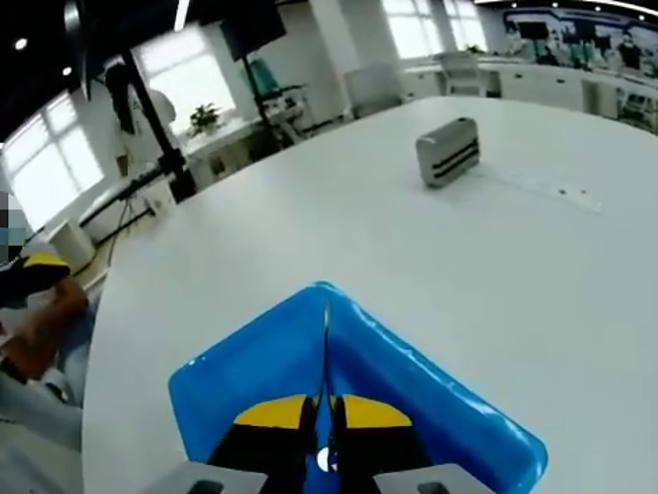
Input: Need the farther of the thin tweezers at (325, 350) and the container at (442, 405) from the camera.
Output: The thin tweezers
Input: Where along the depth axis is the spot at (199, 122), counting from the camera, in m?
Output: 2.65 m
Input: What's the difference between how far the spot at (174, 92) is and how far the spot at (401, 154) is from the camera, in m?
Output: 2.77 m
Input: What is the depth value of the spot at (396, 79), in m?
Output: 2.35 m
